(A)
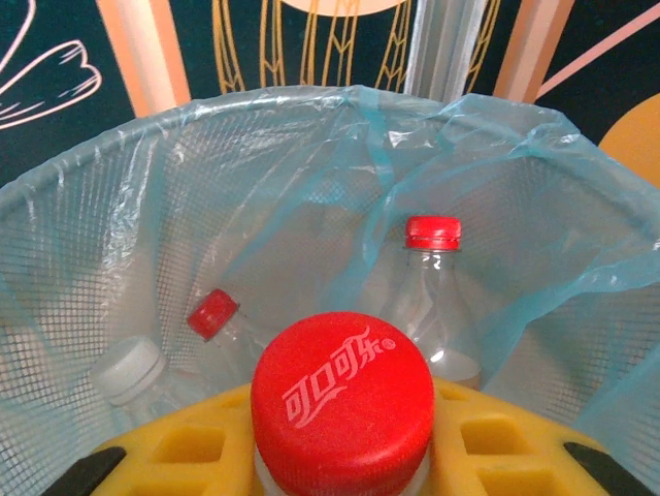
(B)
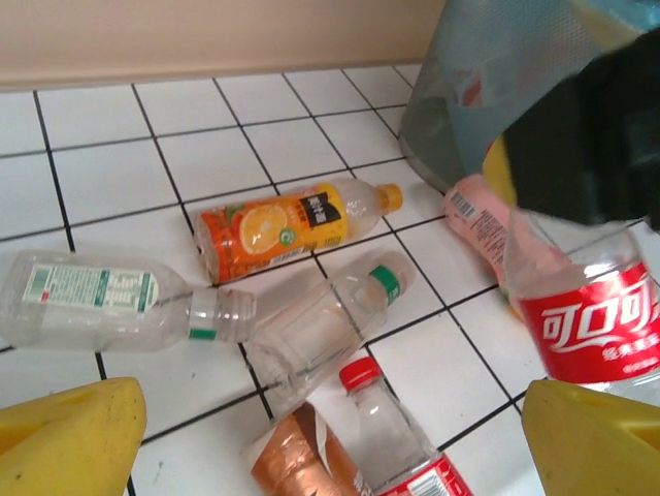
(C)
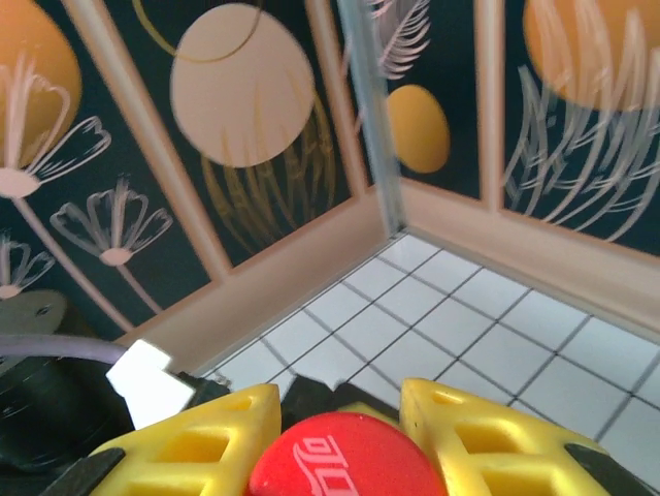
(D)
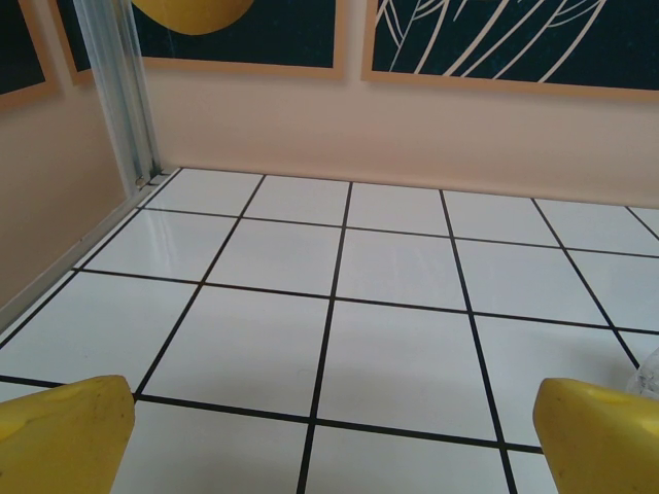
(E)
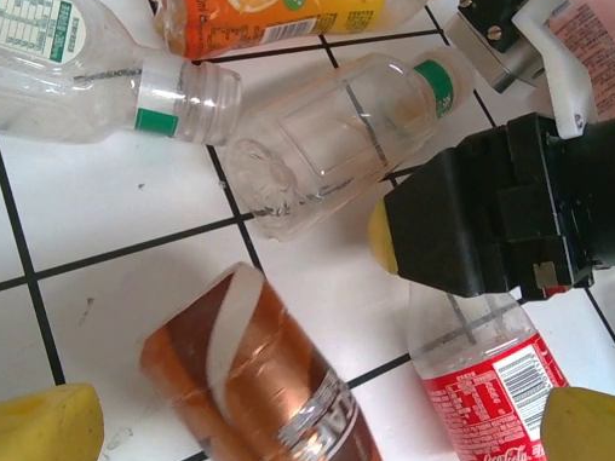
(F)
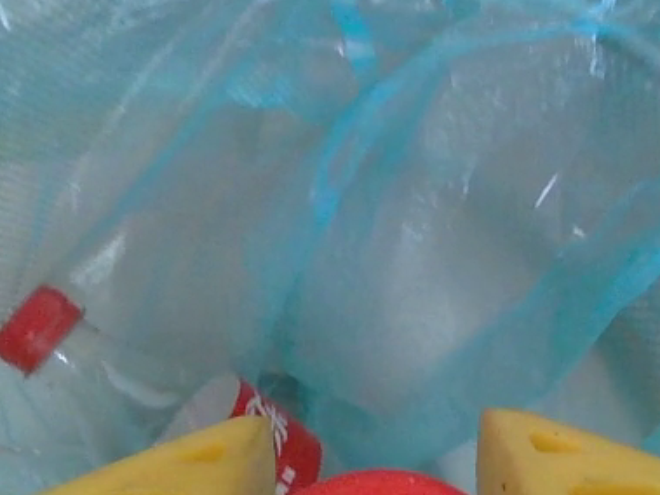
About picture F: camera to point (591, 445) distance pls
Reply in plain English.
Point (591, 445) sits 79 mm from the camera.
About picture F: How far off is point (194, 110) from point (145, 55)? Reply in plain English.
The 3D distance between point (145, 55) and point (194, 110) comes to 24 mm.
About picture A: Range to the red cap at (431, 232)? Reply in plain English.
As far as I can tell, the red cap at (431, 232) is 218 mm from the camera.
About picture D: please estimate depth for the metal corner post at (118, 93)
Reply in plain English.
The range from the camera to the metal corner post at (118, 93) is 449 mm.
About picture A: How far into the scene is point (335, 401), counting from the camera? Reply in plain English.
The distance between the lens and point (335, 401) is 61 mm.
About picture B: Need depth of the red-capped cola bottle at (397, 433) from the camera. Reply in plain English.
Seen from the camera, the red-capped cola bottle at (397, 433) lies at a depth of 284 mm.
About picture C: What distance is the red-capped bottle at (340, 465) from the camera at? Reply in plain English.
Looking through the camera, the red-capped bottle at (340, 465) is about 58 mm away.
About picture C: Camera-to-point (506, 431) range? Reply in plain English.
The camera sees point (506, 431) at a depth of 68 mm.
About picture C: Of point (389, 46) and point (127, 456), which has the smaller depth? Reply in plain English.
Of point (389, 46) and point (127, 456), the one in front from the camera's view is point (127, 456).
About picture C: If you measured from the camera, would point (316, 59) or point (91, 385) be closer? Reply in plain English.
In the comparison between point (316, 59) and point (91, 385), the closer to the camera is point (91, 385).
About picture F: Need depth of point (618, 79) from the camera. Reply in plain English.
Measured from the camera, point (618, 79) is 172 mm away.
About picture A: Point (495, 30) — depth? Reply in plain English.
The image puts point (495, 30) at a depth of 340 mm.
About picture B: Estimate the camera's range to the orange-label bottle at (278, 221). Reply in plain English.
The orange-label bottle at (278, 221) appears at a camera distance of 344 mm.
